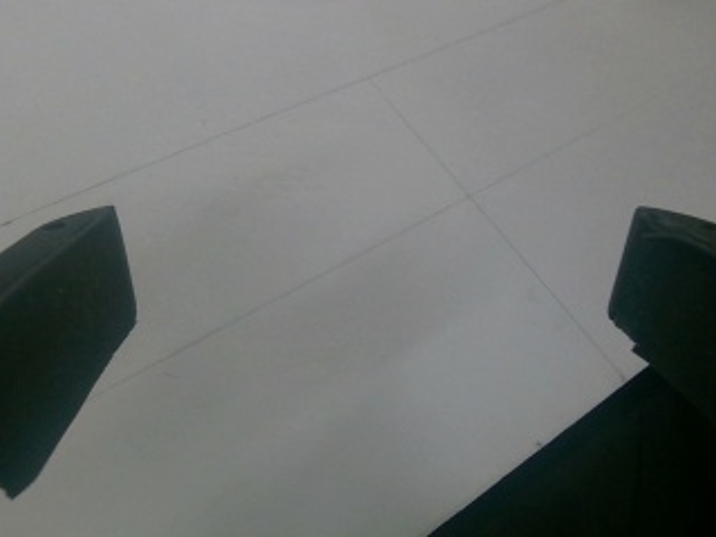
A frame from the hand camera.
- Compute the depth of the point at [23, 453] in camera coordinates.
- 0.060 meters or so.
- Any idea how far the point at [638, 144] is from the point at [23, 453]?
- Somewhere around 0.304 meters.
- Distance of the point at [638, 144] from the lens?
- The point at [638, 144] sits about 0.272 meters away.
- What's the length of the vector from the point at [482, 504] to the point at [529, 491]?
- Around 0.019 meters, point to point.
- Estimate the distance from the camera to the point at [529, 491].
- Around 0.183 meters.
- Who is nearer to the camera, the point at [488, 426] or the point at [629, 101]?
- The point at [488, 426] is nearer.
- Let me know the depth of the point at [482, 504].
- About 0.179 meters.
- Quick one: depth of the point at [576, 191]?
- It's 0.253 meters away.
